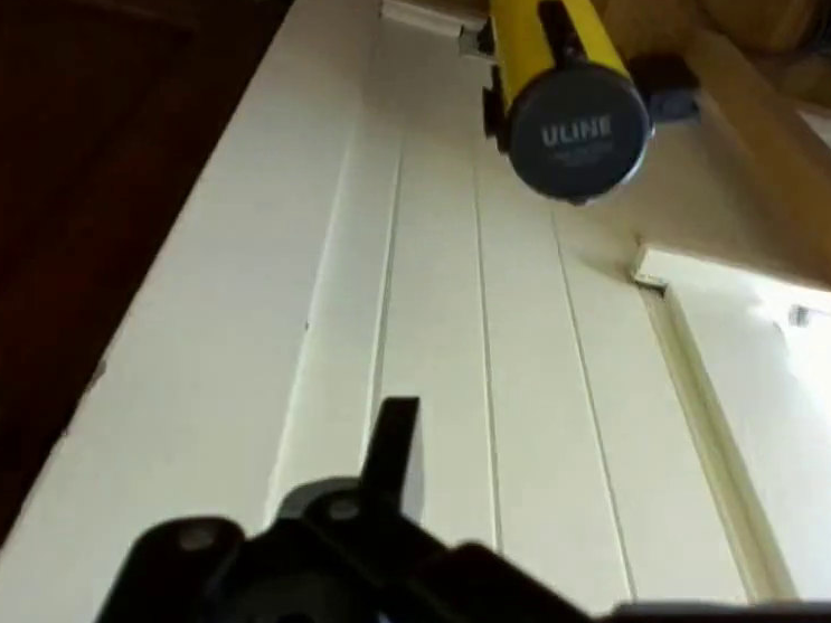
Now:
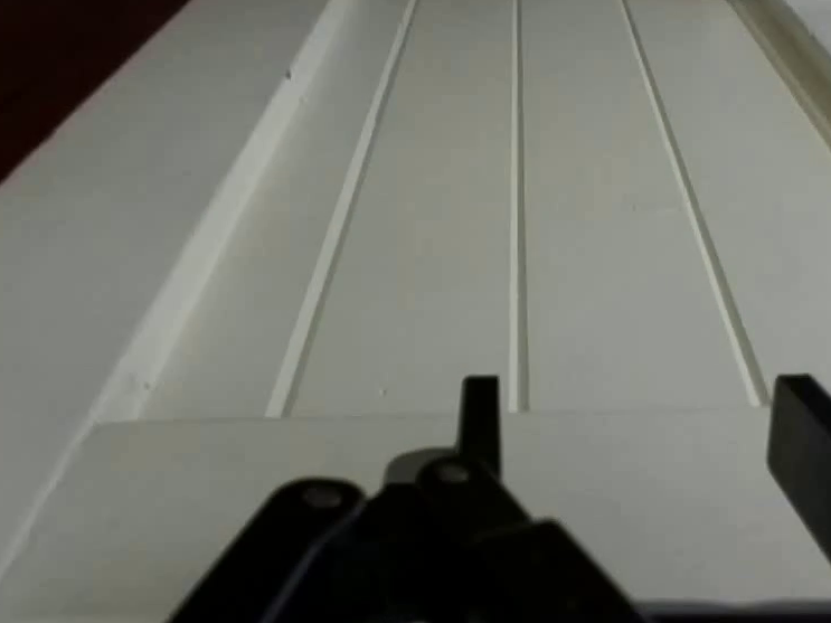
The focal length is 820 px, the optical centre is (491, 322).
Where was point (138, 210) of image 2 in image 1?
[206, 492]
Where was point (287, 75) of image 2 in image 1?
[305, 322]
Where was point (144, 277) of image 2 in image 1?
hidden
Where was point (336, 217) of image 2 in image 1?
hidden
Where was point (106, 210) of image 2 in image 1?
[178, 486]
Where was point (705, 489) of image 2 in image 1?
out of view
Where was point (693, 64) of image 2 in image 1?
[619, 373]
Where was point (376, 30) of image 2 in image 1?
[364, 257]
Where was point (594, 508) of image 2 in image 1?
out of view
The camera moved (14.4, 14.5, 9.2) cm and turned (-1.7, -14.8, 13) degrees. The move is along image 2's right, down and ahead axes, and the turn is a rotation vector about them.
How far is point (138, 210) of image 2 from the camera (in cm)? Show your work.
Same point in image 1: (206, 492)
Lens distortion: small
Corrected for the turn = (206, 492) rotated by (1.7, 14.8, -13) degrees = (467, 493)
Shift in x = 467 - 138 = 329 px
Pixels from centre = 467 - 491 = -24 px
Depth = (focal length * move right - pixels from centre * move ahead) / shift = (820 * 14.4 - (-24) * 9.2) / 329 = (11808 - (-220.8)) / 329 = 12028.8 / 329 = 36.6 cm
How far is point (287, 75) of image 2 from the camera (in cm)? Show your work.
Same point in image 1: (305, 322)
Lens distortion: small
Corrected for the turn = (305, 322) rotated by (1.7, 14.8, -13) degrees = (520, 315)
Shift in y = 315 - 75 = 240 px
Pixels from centre = 315 - 322 = -7 px
Depth = (focal length * move down - pixels from centre * move ahead) / shift = (820 * 14.5 - (-7) * 9.2) / 240 = (11890 - (-64.4)) / 240 = 11954.4 / 240 = 49.8 cm
